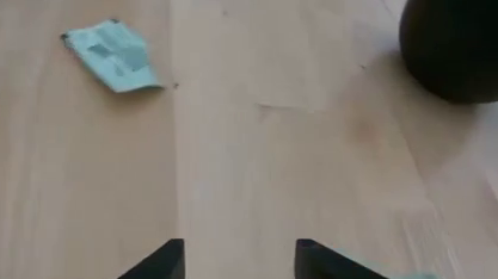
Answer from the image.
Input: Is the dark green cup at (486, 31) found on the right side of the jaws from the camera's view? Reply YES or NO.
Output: YES
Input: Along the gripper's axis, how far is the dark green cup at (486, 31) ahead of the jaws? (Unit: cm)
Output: 13.5
